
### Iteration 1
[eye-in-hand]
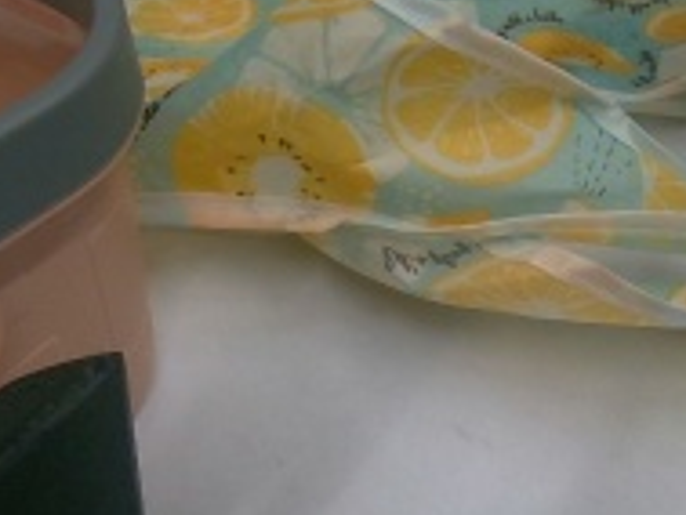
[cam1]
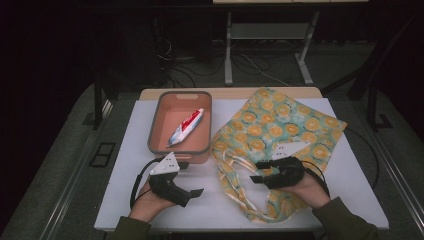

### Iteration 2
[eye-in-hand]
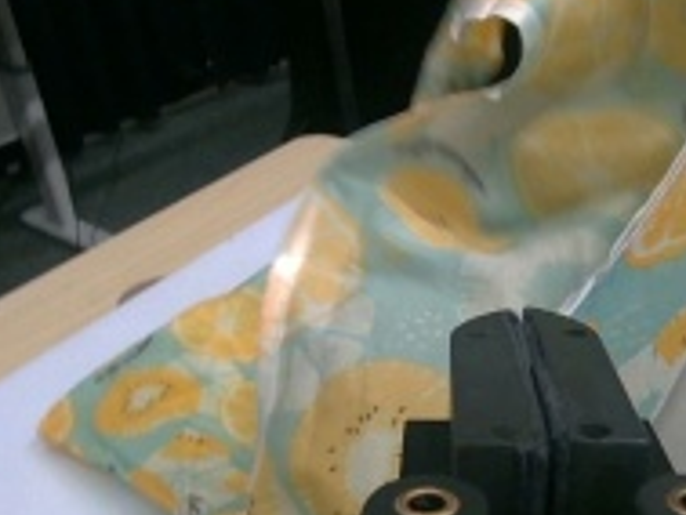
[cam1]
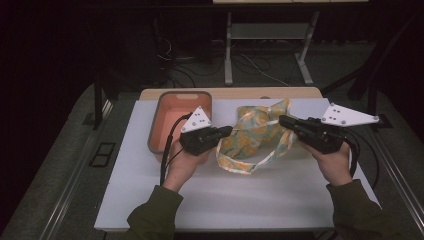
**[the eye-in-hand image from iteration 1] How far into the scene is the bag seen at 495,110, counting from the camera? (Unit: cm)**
Roughly 21.6 cm

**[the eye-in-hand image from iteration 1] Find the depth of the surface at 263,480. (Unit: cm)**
Roughly 17.9 cm

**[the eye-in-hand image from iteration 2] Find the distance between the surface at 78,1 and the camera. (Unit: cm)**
Roughly 224.9 cm

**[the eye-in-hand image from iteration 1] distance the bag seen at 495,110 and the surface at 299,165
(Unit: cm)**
Roughly 5.5 cm

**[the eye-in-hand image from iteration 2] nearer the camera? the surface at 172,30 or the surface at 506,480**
The surface at 506,480

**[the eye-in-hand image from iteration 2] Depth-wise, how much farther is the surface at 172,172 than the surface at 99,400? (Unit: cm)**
Roughly 192.0 cm

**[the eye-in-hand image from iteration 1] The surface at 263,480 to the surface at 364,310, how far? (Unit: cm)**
Roughly 5.7 cm

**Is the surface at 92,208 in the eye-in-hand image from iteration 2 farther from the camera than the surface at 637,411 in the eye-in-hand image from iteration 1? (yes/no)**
Yes

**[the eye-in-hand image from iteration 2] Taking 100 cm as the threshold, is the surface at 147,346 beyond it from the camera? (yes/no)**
No

